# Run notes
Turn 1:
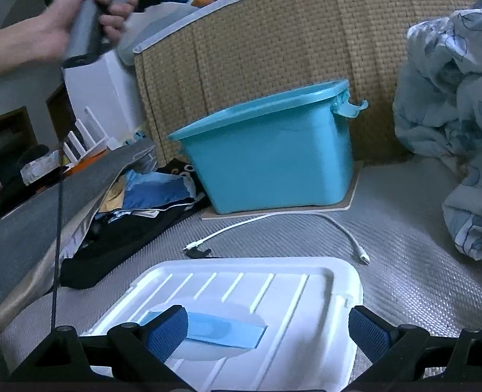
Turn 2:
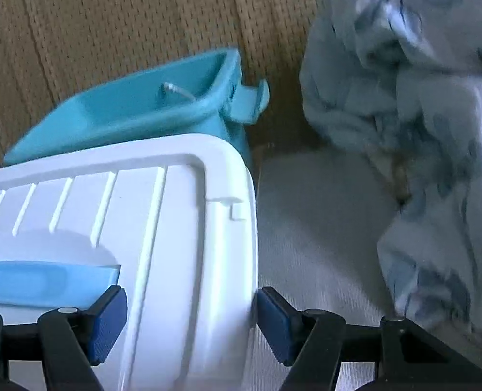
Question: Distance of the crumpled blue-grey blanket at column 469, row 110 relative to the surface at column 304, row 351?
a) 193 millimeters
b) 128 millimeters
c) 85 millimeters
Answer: a

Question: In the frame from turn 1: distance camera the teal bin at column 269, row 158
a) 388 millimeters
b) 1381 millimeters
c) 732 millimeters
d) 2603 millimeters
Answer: a

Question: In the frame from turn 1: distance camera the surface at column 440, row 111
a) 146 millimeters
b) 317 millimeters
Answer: b

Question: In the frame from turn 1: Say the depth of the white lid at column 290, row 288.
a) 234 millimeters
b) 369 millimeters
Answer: a

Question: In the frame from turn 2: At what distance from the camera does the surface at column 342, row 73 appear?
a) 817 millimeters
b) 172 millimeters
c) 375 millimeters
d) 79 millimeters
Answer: c

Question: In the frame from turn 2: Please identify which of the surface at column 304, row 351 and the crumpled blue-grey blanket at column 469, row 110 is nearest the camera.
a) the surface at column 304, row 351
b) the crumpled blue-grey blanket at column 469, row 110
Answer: a

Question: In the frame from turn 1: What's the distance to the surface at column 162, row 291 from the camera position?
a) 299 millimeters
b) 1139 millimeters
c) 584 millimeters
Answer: a

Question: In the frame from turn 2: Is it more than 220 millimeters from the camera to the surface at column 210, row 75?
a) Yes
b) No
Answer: a

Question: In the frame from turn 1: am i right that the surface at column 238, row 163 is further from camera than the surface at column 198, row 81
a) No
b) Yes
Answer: a

